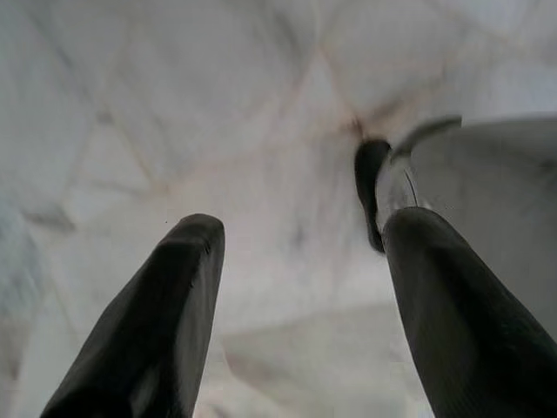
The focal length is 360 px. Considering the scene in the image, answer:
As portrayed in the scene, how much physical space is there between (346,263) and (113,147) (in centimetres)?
47.4

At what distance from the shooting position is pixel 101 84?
62.0cm

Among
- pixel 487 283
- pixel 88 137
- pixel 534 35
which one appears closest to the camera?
pixel 487 283

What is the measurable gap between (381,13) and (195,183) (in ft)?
1.38

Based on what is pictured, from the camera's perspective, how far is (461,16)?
0.55m

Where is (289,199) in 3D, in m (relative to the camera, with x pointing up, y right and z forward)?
(0.013, 0.014, 0.621)

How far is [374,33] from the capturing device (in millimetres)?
561

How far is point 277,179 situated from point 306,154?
6.8 cm

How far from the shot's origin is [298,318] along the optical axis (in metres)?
0.66

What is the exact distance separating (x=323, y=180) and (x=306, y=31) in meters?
0.24

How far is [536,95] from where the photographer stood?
55.1 cm

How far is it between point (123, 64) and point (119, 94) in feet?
0.17

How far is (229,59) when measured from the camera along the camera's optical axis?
1.936ft

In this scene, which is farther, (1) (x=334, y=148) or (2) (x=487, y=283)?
(1) (x=334, y=148)

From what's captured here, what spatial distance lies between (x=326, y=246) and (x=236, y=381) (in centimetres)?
33.3

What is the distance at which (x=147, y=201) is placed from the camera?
2.133 feet

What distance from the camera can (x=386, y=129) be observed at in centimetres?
58.3

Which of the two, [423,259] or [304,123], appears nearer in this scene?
[423,259]

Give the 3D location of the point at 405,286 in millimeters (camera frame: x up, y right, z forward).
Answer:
(-20, 31, 89)

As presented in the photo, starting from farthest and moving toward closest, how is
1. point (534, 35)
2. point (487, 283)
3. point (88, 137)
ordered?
point (88, 137), point (534, 35), point (487, 283)

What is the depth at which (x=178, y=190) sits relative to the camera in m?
0.64

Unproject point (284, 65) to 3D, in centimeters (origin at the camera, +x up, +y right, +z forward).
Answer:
(23.6, 0.4, 58.3)
